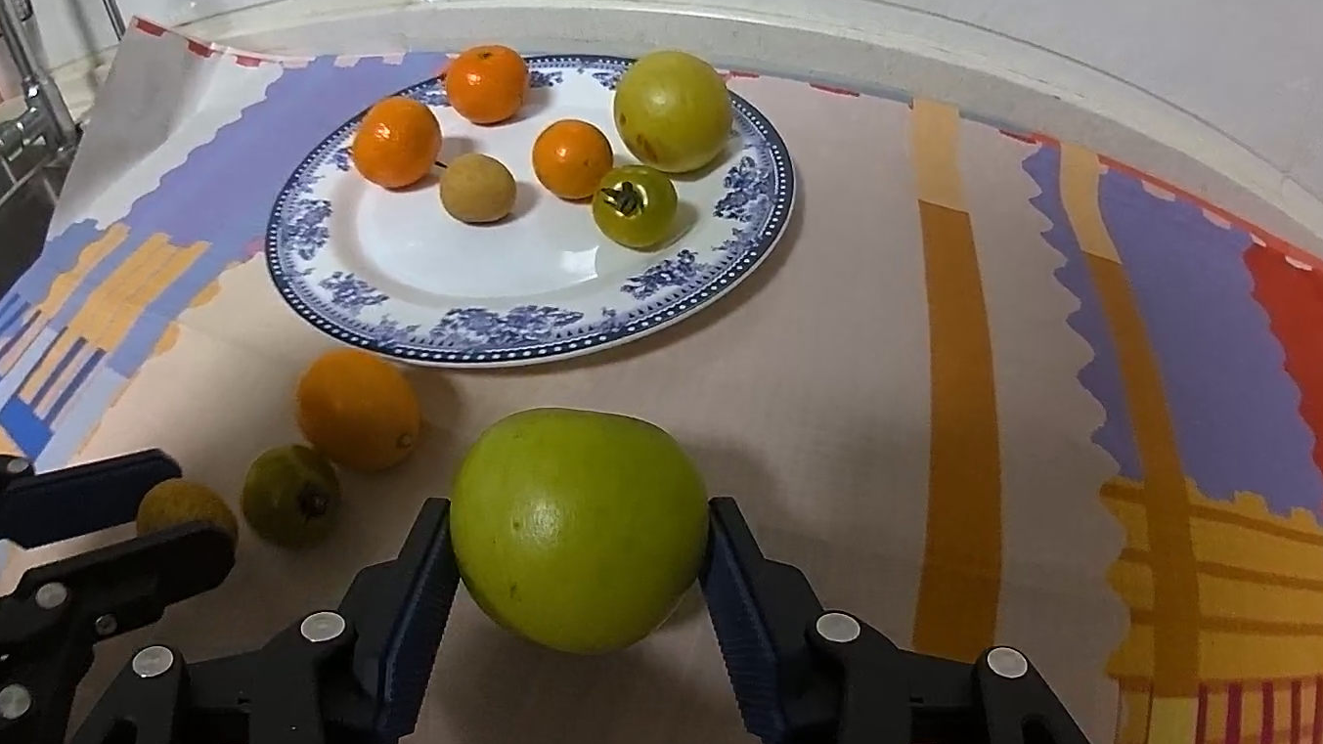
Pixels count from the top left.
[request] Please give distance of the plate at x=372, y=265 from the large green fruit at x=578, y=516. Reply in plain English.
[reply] The vector from the plate at x=372, y=265 to the large green fruit at x=578, y=516 has a length of 159 mm.
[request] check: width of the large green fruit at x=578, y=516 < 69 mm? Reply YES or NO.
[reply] YES
